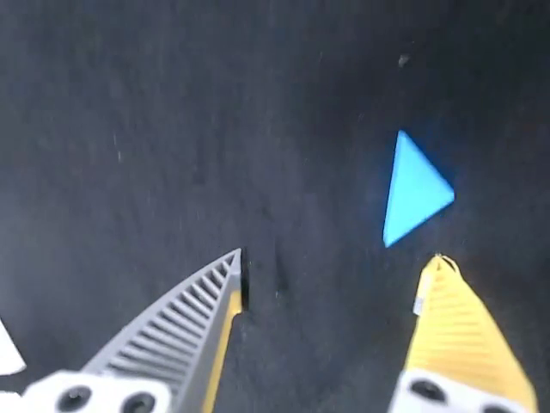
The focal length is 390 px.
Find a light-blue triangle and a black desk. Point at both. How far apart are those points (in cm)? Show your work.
Light-blue triangle: at (414, 192), depth ≈ 16.0 cm
Black desk: at (173, 129), depth ≈ 17.4 cm
Gap across the image ≈ 10.6 cm
Depth gap = 17.4 − 16.0 = 1.4 cm
Straight-line distance = √(gap across the image² + depth gap²) = √(10.6² + 1.4²) = 10.7 cm
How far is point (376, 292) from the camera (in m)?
0.181
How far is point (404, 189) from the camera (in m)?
0.161
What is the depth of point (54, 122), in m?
0.183
